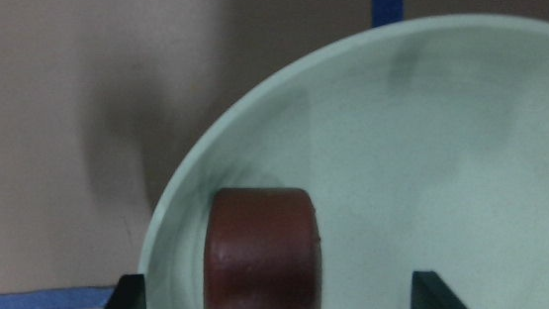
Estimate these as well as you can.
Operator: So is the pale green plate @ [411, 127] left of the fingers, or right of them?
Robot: right
